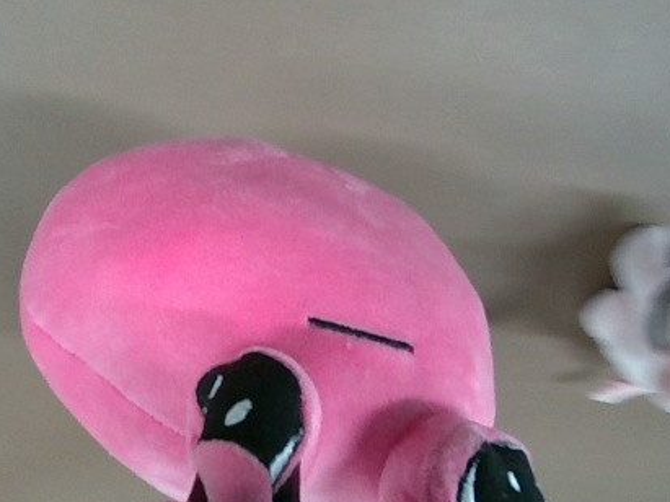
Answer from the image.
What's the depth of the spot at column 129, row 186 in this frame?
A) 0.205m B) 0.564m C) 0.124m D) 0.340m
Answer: A
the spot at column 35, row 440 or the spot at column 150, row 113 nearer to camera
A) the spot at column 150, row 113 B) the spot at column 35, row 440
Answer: A
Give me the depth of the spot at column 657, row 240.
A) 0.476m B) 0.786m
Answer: A
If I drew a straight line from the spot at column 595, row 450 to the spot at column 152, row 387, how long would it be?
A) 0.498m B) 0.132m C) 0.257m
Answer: A
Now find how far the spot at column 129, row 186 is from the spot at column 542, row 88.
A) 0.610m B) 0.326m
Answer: B
